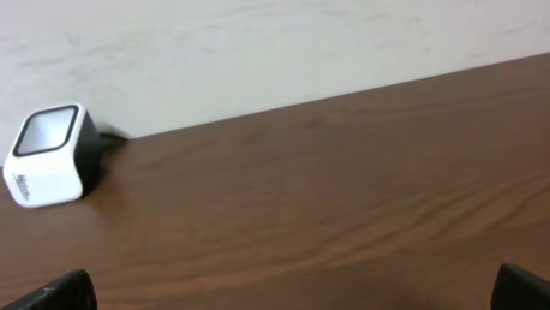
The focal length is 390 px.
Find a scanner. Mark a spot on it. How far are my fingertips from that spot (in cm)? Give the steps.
Where the fingertips would meet: pixel (287, 306), depth ~ 9.5 cm
Scanner: pixel (49, 155), depth ~ 44.9 cm
Ahead = object depth - fingertip depth = 44.9 - 9.5 = 35.4 cm
Right of the fingertips ~ -27.6 cm
Down from the fingertips ~ -4.3 cm
Total distance = sqrt(ahead**2 + right**2 + down**2) = sqrt(35.4**2 + (-27.6)**2 + (-4.3)**2) = 45.1 cm
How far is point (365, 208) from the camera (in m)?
0.374
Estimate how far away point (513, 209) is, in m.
0.336
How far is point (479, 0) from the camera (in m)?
0.565
